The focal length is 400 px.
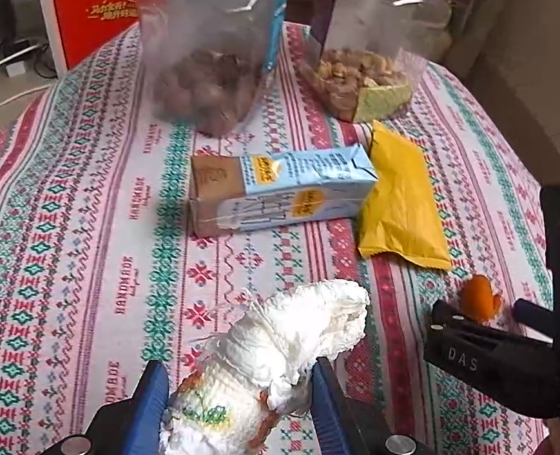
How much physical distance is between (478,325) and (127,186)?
258 millimetres

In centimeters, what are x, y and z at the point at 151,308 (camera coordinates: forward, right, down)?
(22.9, -7.8, 4.9)

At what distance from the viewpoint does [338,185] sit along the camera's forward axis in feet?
0.83

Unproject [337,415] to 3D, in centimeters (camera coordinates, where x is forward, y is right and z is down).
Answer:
(8.4, 1.4, 4.3)

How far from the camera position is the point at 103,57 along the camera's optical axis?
0.38 meters

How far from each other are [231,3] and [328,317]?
21.3 centimetres

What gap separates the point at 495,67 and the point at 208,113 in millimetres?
940

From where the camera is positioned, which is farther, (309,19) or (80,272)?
(309,19)

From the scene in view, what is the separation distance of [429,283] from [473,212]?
9.5 cm

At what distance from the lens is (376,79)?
13.09 inches

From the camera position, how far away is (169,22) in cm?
24.5

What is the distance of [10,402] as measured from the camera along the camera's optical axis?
0.18 metres

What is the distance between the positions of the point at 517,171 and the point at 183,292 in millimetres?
362

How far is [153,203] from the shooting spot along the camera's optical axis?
0.28 metres

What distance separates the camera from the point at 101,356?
0.677ft

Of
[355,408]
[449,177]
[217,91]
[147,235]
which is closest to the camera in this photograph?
[355,408]

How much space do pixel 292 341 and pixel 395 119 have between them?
0.33m

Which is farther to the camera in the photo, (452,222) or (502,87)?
(502,87)

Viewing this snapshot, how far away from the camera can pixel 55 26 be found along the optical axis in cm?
68.0

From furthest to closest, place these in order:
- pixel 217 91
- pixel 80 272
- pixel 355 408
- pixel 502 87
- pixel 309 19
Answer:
pixel 309 19 → pixel 502 87 → pixel 217 91 → pixel 80 272 → pixel 355 408

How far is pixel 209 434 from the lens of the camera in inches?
3.73

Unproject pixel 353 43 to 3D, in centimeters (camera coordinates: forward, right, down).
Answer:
(31.0, 6.5, -15.7)

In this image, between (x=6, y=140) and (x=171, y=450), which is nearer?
(x=171, y=450)
